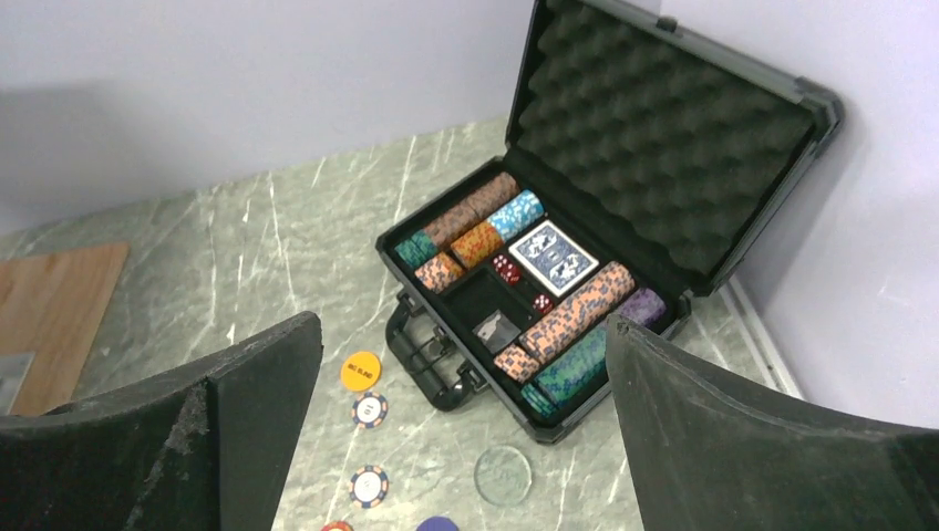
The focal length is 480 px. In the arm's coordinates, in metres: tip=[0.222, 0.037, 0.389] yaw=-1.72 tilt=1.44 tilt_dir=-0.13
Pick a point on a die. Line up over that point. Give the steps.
Die: pixel (543, 304)
Where the gripper would land: (538, 490)
Error right in the picture ≈ 0.019 m
Error up in the picture ≈ 0.192 m
Picture right, in the arm's axes = (cos(yaw), sin(yaw)) = (cos(-1.72), sin(-1.72)) = (-0.149, -0.989)
Picture up, in the arm's axes = (-sin(yaw), cos(yaw)) = (0.989, -0.149)
Move = error right × picture right + error up × picture up = 0.019 × (-0.149, -0.989) + 0.192 × (0.989, -0.149) = (0.187, -0.047) m
New position = tip + move = (0.222, 0.037) + (0.187, -0.047) = (0.409, -0.010) m
Length of the move = √(0.187² + (-0.047)²) = 0.193 m
Lined up before moving (within 0.02 m)? 0.193 ≥ 0.02, so no
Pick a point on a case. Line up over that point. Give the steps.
Case: pixel (667, 135)
Where the gripper would land: (538, 490)
Error right in the picture ≈ 0.154 m
Error up in the picture ≈ 0.291 m
Picture right, in the arm's axes = (cos(yaw), sin(yaw)) = (cos(-1.72), sin(-1.72)) = (-0.149, -0.989)
Picture up, in the arm's axes = (-sin(yaw), cos(yaw)) = (0.989, -0.149)
Move = error right × picture right + error up × picture up = 0.154 × (-0.149, -0.989) + 0.291 × (0.989, -0.149) = (0.265, -0.196) m
New position = tip + move = (0.222, 0.037) + (0.265, -0.196) = (0.487, -0.159) m
Length of the move = √(0.265² + (-0.196)²) = 0.330 m
Lined up before moving (within 0.02 m)? 0.330 ≥ 0.02, so no
